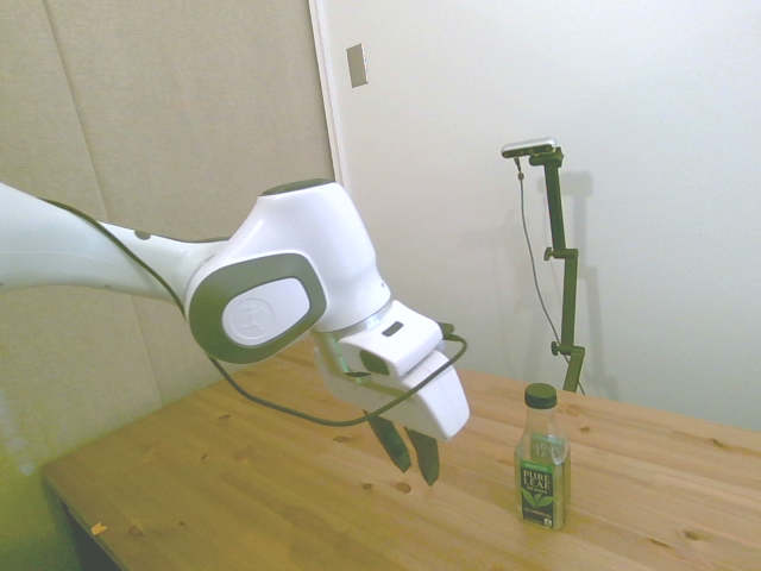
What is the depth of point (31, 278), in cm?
36.7
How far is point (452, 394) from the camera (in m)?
0.410
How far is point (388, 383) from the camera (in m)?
0.444
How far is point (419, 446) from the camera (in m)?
0.473
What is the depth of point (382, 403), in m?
0.469
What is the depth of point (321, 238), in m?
0.388
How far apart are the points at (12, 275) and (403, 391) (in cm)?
32.5
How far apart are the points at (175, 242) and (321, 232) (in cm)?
16.9
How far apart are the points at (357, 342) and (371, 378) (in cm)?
6.9
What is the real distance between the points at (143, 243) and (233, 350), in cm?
15.4
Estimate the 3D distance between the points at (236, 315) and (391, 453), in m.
0.273
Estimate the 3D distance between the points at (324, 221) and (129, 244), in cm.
18.8
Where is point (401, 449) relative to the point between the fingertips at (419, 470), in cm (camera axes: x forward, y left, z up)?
1.3, 2.0, 2.0
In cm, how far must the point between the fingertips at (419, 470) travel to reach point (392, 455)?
3.4
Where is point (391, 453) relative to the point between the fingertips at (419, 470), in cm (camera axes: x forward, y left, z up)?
0.4, 3.1, 1.8
